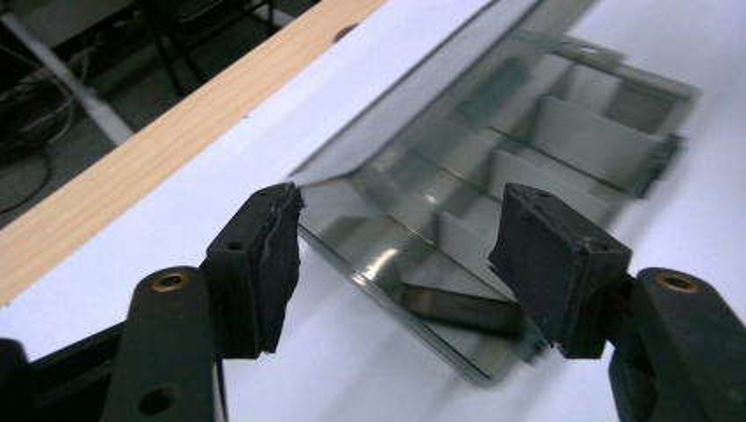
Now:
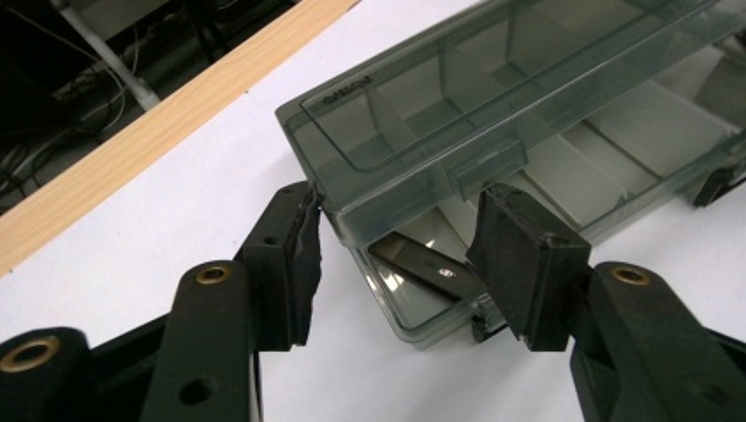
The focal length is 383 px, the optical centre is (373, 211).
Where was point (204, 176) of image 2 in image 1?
[212, 202]
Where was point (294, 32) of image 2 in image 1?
[283, 57]
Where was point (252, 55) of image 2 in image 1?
[242, 79]
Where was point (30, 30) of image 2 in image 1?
out of view
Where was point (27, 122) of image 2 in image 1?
out of view
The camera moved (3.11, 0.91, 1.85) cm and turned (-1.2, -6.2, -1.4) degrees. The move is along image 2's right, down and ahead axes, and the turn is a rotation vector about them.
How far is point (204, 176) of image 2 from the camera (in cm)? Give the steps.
Match in image 1: (212, 202)
Lens distortion: small
Corrected for the turn = (212, 202) rotated by (1.2, 6.2, 1.4) degrees = (259, 191)
Disparity in x = 259 - 204 = 55 px
Pixels from centre = 259 - 373 = -114 px
Depth = (focal length * move right - pixels from centre * move ahead) / disparity = (383 * 3.11 - (-114) * 1.85) / 55 = (1191.13 - (-210.9)) / 55 = 1402.03 / 55 = 25.5 cm
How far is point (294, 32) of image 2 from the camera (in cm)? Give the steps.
Match in image 1: (283, 57)
Lens distortion: small
Corrected for the turn = (283, 57) rotated by (1.2, 6.2, 1.4) degrees = (329, 49)
Disparity in x = 329 - 294 = 35 px
Pixels from centre = 329 - 373 = -44 px
Depth = (focal length * move right - pixels from centre * move ahead) / disparity = (383 * 3.11 - (-44) * 1.85) / 35 = (1191.13 - (-81.4)) / 35 = 1272.53 / 35 = 36.4 cm
